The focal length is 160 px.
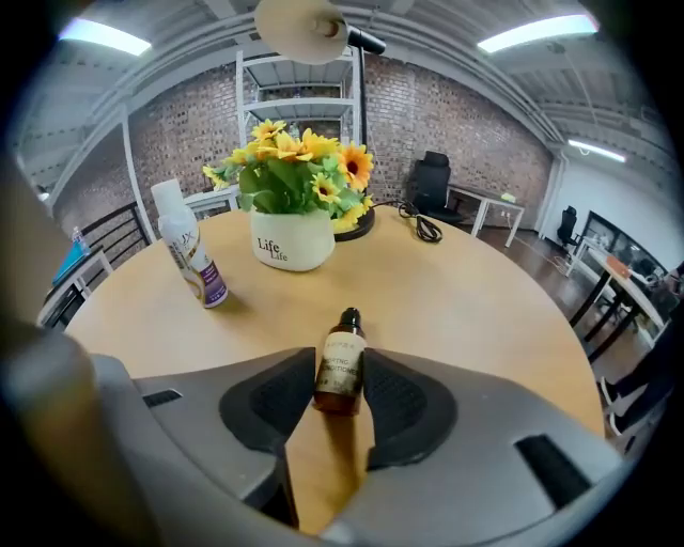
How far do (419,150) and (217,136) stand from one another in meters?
2.640

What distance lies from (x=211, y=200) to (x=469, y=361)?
179.6 centimetres

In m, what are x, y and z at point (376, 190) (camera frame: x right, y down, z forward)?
(0.518, -1.049, 2.065)

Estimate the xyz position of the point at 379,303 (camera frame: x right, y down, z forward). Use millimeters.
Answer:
(45, 41, 170)

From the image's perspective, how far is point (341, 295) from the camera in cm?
18.2

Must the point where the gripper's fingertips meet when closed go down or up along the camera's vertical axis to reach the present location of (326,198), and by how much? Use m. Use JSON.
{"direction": "up", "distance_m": 0.118}

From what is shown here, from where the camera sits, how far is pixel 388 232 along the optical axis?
13.09 inches

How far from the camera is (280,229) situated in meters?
0.186

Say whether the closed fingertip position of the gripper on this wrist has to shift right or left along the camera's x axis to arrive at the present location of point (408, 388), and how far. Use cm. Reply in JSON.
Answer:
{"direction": "right", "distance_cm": 4.2}

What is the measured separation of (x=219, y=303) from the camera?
166 millimetres

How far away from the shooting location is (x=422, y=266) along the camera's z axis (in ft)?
0.749

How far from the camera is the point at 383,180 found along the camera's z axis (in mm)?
1991

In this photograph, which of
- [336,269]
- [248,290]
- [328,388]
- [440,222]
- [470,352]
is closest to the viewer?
[328,388]

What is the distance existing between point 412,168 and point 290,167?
243.9 cm

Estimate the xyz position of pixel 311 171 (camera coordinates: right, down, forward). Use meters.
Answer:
(-0.026, -0.091, 0.139)

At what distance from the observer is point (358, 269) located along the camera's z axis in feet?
0.730

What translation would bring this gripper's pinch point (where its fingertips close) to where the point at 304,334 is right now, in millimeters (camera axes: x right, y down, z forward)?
(-25, 10, 34)

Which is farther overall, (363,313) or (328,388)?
(363,313)

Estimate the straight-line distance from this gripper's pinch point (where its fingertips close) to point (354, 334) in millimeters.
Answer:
19

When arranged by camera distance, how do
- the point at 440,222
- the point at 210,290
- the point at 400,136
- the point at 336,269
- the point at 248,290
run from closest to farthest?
the point at 210,290, the point at 248,290, the point at 336,269, the point at 440,222, the point at 400,136

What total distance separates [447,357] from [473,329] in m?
0.052

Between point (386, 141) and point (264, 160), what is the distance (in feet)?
7.456

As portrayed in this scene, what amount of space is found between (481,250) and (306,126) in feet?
7.048

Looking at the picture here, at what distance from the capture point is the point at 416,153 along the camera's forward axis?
181.3 centimetres

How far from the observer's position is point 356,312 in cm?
12.5

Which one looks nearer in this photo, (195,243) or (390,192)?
(195,243)
